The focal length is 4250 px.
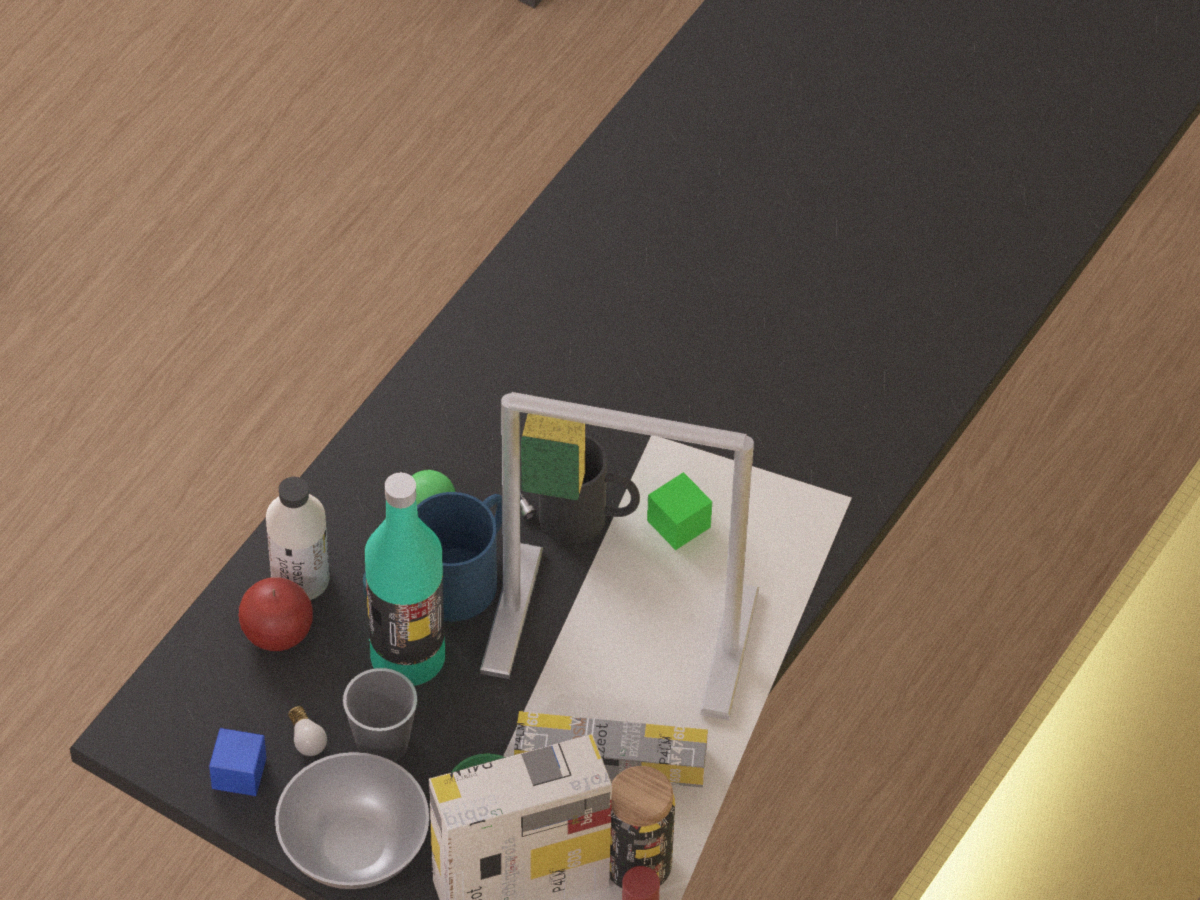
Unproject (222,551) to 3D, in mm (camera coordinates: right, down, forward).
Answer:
(-474, 127, 5334)

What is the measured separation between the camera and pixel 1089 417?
5.473m

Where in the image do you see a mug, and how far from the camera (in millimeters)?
[465, 549], 4400 millimeters

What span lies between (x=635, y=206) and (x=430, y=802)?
89.0 centimetres

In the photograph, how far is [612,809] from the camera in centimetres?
407.4

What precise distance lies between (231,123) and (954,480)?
3.651 ft

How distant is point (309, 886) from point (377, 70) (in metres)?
1.881

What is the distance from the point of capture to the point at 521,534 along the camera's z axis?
4.417m

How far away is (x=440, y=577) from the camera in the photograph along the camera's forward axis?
13.760 ft

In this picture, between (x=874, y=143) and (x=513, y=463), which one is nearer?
(x=513, y=463)

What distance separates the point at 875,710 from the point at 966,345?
777 millimetres

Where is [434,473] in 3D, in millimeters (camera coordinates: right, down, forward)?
(-171, 24, 4396)

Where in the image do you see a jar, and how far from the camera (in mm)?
[641, 823], 4062 mm

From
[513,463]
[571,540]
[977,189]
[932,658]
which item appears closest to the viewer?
[513,463]

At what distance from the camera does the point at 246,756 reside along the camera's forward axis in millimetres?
4204

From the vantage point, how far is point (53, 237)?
5.621m

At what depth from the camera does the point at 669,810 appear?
4.075 m

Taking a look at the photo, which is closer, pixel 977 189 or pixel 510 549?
pixel 510 549

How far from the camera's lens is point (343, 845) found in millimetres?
4194
